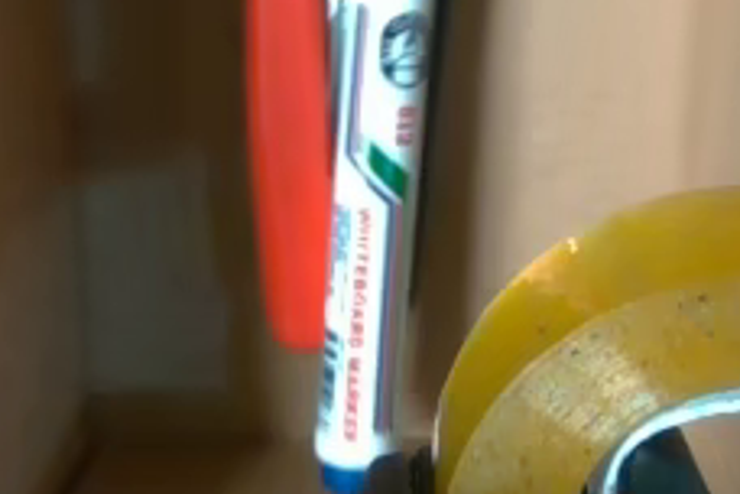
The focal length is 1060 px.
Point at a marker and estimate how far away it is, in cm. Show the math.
Location: (384, 60)
Edge pixels: (336, 111), (423, 118)
Size in pixels = sqrt((423 - 336)**2 + (118 - 111)**2) = 87 px
True size ~ 1.6 cm
Depth = focal length * true size / size in pixels = 1060 * 1.6 / 87 = 19.5 cm
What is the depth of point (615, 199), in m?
0.234
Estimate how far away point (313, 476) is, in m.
0.223
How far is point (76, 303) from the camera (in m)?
0.223
